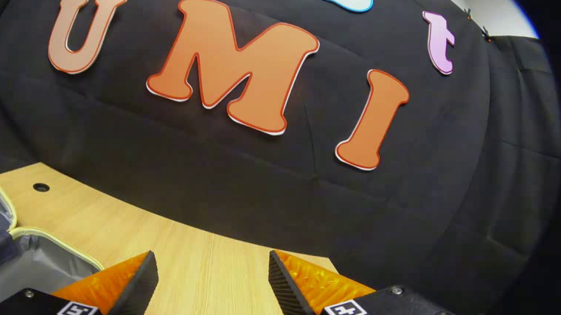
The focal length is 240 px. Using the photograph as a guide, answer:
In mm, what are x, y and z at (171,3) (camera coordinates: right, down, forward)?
(-250, -469, 452)

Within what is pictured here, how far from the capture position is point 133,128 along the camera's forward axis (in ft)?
1.75

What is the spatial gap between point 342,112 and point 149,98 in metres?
0.51

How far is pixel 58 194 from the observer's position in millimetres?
448

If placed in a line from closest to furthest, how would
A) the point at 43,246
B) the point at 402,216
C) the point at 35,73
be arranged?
the point at 43,246, the point at 35,73, the point at 402,216

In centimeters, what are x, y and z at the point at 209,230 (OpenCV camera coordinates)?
(-20.6, 25.9, 67.6)

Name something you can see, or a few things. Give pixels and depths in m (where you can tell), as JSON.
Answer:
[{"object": "suitcase", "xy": [23, 262]}, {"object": "tabletop", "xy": [208, 269], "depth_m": 0.514}]

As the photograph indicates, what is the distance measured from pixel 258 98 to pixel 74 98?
538mm

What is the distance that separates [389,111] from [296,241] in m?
0.53

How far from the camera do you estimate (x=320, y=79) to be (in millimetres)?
579

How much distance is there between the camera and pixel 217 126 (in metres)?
0.57

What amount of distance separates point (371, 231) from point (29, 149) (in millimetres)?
1272

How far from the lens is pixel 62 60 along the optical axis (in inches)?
16.50

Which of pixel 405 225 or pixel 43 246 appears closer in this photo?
pixel 43 246

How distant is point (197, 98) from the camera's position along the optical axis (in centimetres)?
53.9

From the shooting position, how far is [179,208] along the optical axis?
63.7cm

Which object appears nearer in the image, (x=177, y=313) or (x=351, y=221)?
(x=177, y=313)

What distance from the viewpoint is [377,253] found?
32.09 inches
